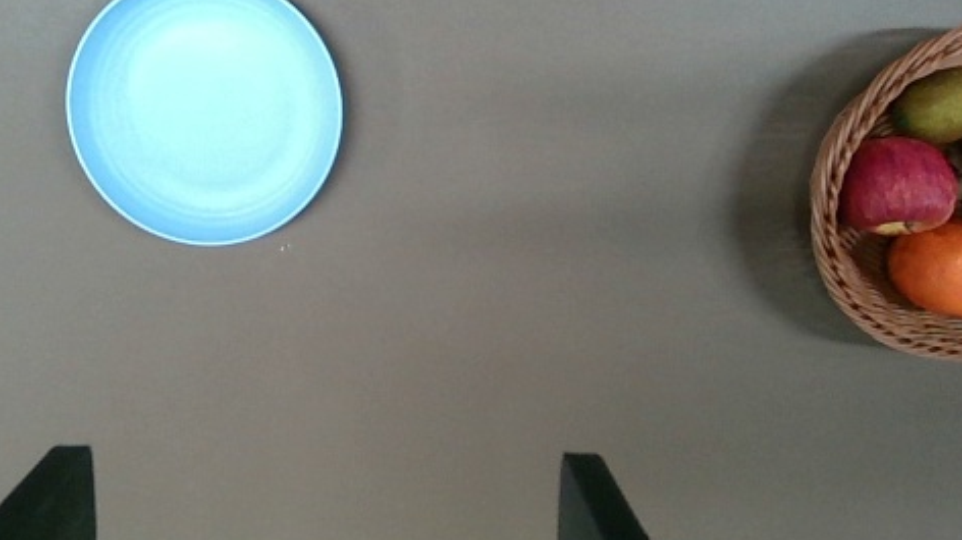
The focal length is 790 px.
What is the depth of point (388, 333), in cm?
63.3
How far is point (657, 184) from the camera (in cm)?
60.6
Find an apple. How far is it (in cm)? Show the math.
Location: (897, 186)
Endpoints: (899, 137), (899, 233)
Apparent size = 233 - 137 = 96 px
Actual size ≈ 6.5 cm
Distance = focal length * actual size / apparent size = 790 * 6.5 / 96 = 53.5 cm
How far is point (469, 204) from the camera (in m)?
0.609
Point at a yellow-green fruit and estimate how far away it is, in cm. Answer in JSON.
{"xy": [948, 104], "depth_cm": 52.5}
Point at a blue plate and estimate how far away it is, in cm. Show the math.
Location: (204, 104)
Endpoints: (68, 108), (341, 108)
Apparent size = 341 - 68 = 273 px
Actual size ≈ 19.8 cm
Distance = focal length * actual size / apparent size = 790 * 19.8 / 273 = 57.3 cm
